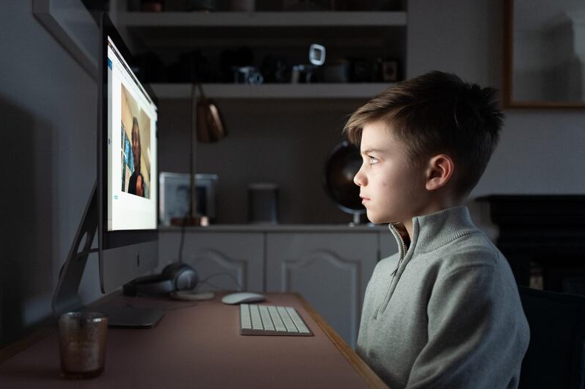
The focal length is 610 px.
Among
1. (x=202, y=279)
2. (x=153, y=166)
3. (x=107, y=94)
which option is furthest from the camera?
(x=202, y=279)

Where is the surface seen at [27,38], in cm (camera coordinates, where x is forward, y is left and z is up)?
(115, 50, 30)

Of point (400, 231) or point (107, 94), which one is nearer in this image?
point (107, 94)

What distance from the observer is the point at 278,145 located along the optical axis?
2.70 m

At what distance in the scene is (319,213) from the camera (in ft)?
8.80

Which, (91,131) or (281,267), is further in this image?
(281,267)

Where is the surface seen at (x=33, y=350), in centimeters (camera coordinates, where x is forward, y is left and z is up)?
(86, 37, -22)

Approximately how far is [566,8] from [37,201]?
2.26 metres

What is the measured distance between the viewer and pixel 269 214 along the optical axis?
2.50 metres

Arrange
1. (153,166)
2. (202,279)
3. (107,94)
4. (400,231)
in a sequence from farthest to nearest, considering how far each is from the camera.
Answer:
(202,279) → (153,166) → (400,231) → (107,94)

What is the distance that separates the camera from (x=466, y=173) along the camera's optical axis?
102cm

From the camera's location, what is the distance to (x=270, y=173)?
2699 millimetres

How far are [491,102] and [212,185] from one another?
1637 mm

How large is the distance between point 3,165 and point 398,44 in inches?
75.8

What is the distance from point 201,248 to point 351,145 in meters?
0.75

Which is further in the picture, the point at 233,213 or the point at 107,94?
the point at 233,213

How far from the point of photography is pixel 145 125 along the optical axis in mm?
1322

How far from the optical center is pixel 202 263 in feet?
7.56

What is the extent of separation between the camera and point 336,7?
2.54 metres

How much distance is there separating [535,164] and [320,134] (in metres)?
0.90

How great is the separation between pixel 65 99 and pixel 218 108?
3.13 feet

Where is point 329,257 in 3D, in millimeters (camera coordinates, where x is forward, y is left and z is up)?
(2312, -142, -242)

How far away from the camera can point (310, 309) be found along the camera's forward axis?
1305 millimetres
